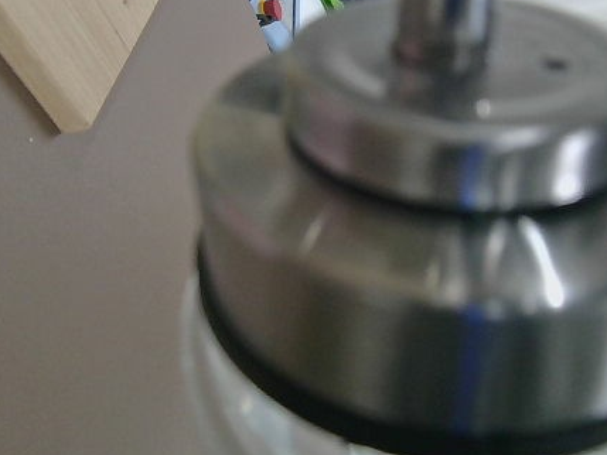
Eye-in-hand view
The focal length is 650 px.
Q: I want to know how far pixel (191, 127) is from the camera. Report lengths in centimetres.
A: about 46.0 centimetres
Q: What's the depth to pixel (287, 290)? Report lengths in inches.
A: about 10.3 inches
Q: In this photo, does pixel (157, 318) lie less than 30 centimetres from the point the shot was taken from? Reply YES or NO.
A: NO
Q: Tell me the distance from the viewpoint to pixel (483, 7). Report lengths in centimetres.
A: about 27.4 centimetres
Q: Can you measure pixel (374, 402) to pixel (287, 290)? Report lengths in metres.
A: about 0.054 metres
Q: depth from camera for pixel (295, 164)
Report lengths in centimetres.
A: about 30.6 centimetres
